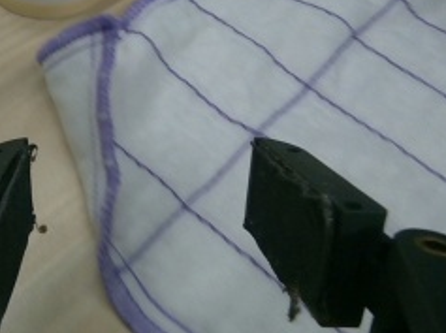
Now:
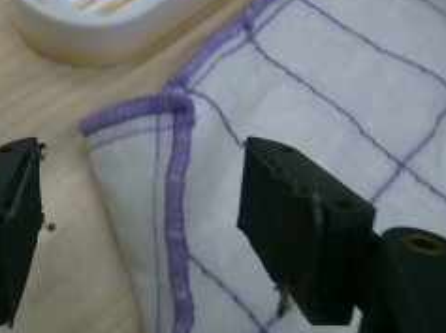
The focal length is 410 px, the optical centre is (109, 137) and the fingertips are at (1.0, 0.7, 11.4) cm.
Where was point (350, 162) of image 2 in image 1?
[264, 84]
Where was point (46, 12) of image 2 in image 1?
out of view
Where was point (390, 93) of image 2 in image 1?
[300, 31]
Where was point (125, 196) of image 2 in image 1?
[70, 101]
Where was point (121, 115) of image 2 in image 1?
[65, 39]
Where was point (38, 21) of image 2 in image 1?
out of view
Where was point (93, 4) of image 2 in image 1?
out of view
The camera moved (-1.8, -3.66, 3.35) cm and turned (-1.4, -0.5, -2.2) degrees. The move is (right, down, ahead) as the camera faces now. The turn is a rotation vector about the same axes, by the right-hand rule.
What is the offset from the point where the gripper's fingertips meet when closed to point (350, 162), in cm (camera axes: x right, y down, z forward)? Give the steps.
In image 1: (264, 84)
Lens distortion: small
Without the rotation = (264, 84) rotated by (1.4, 0.5, 2.2) degrees = (271, 80)
Shift in y = 80 - 162 = -82 px
Pixels from centre = 80 - 137 = -57 px
Depth = (focal length · move down - pixels from centre · move ahead) / shift = (410 · (-3.66) - (-57) · 3.35) / (-82) = (-1500.6 - (-190.95)) / (-82) = -1309.65 / (-82) = 16.0 cm
Right of the camera = (x - centre x) · depth / focal length = (350 - 109) · 16.0 / 410 = 9.4 cm
Down from the camera = (y - centre y) · depth / focal length = (162 - 137) · 16.0 / 410 = 1.0 cm
From the fingertips = (right, down, depth) - fingertips = (9.4, 1.0, 16.0) - (1.0, 0.7, 11.4) = (8.4, 0.3, 4.6) cm
Between the fingers? no
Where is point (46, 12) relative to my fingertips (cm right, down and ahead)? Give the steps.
In image 1: out of view, so can't triangulate
Depth by eye ≈ 15.0 cm
Right of the camera = (x - centre x) · depth / focal length = (46 - 109) · 15.0 / 410 = -2.3 cm
Down from the camera = (y - centre y) · depth / focal length = (12 - 137) · 15.0 / 410 = -4.6 cm
From the fingertips = (right, down, depth) - fingertips = (-2.3, -4.6, 15.0) - (1.0, 0.7, 11.4) = (-3.3, -5.3, 3.6) cm
Between the fingers? no
